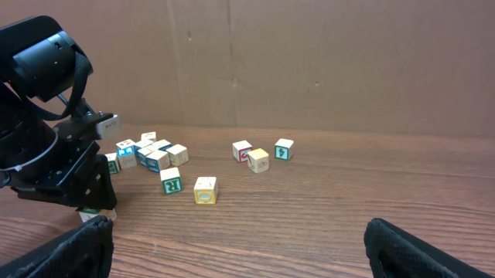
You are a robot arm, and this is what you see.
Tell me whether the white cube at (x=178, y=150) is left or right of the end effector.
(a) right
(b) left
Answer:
b
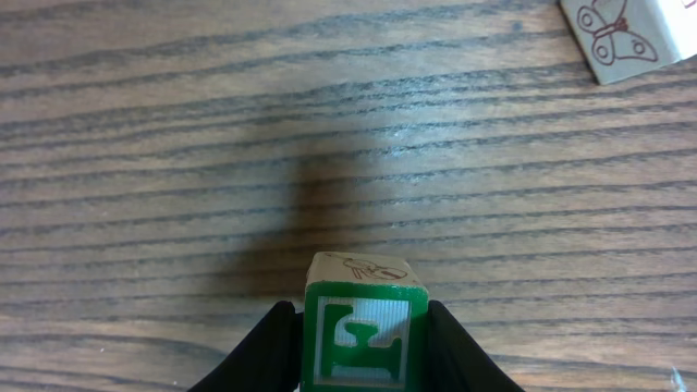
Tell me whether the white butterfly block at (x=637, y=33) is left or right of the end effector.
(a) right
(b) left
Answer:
a
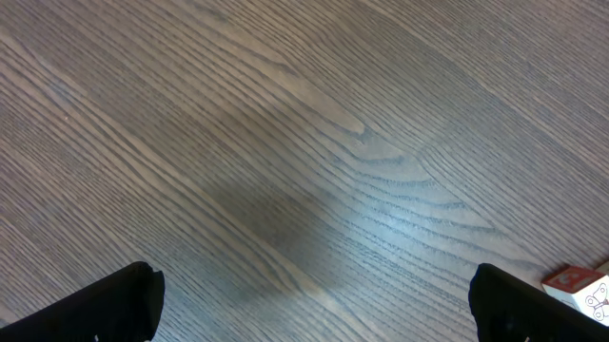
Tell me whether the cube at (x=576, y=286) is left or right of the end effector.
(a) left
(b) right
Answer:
b
